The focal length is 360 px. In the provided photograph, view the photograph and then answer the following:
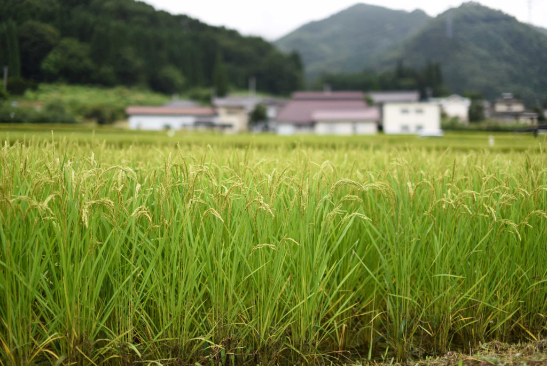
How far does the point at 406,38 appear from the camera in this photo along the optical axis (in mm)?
11242

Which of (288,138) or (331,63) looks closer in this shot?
(288,138)

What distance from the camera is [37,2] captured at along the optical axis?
5.38m

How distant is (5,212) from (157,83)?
17.9 m

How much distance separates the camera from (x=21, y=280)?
164cm

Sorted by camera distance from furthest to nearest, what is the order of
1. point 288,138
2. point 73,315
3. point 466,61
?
point 288,138 → point 466,61 → point 73,315

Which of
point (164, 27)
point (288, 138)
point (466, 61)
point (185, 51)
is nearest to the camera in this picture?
point (466, 61)

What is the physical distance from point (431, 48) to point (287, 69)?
73.5 metres

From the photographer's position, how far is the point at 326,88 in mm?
79188

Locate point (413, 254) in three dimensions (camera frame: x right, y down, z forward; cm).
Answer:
(93, 47, 240)

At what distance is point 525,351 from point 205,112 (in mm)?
52491

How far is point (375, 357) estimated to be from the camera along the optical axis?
234 cm

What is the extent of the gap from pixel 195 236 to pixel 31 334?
897 millimetres

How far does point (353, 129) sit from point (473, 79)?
3713cm

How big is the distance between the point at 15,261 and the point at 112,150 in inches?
86.3

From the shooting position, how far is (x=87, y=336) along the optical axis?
1.75 metres

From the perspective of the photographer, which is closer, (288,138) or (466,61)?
(466,61)

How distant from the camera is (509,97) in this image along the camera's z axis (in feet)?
21.0

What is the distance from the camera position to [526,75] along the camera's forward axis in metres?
5.40

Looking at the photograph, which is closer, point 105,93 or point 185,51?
point 105,93

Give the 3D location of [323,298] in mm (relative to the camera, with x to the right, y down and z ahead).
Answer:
(317, 734, 2303)

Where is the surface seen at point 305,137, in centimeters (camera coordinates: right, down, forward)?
(162, -233, 1847)

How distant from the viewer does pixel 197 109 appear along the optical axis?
53.2 meters
